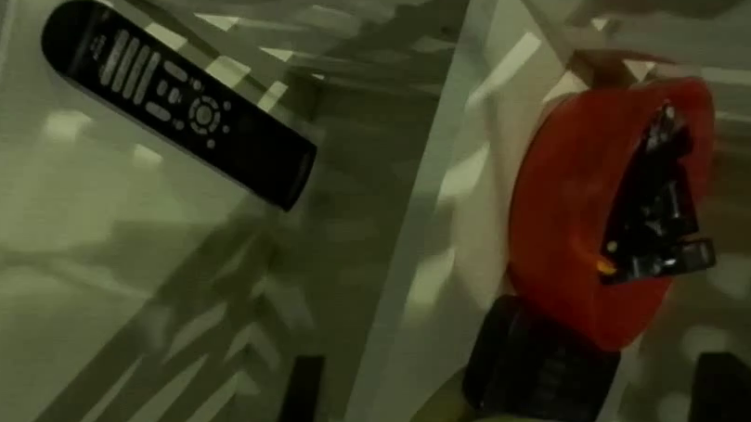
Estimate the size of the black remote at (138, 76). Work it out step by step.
Physical size ~ 23.1 cm
Endpoints: (49, 17), (303, 186)
Size in the image = sqrt((303 - 49)**2 + (186 - 17)**2) = 305 px
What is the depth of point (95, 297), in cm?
49.6
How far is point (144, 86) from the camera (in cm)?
44.4
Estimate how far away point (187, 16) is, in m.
0.468
